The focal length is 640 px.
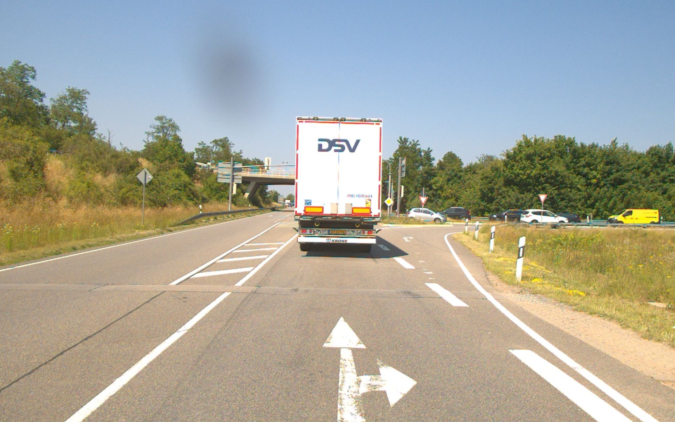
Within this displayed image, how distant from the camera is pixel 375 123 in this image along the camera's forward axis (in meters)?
18.6

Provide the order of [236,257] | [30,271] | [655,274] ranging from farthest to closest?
[236,257] → [30,271] → [655,274]

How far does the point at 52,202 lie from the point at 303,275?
2315 centimetres

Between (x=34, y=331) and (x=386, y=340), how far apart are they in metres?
4.09

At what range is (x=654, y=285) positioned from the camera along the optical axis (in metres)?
12.1

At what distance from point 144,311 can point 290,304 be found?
2174mm

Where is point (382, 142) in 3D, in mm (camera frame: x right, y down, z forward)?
(1307, -1910, 18684)

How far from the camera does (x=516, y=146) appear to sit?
79448 mm

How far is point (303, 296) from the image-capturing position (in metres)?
10.5

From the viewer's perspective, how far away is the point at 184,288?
11298 millimetres

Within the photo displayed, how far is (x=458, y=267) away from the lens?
16.6 m

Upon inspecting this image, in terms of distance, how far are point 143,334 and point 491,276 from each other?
377 inches

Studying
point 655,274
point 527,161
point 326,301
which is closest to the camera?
point 326,301

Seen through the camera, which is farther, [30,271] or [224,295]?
[30,271]

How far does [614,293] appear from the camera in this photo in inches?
483

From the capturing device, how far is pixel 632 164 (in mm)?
79281

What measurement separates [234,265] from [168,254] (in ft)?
12.9

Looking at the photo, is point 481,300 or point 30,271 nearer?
point 481,300

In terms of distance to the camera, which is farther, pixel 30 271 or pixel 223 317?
pixel 30 271

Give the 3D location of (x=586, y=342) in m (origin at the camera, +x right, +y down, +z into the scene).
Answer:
(2.90, 1.46, 7.41)

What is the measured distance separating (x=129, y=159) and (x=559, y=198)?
1936 inches

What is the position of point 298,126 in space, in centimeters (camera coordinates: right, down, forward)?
(-113, -236, 1862)

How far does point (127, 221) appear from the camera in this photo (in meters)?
35.3
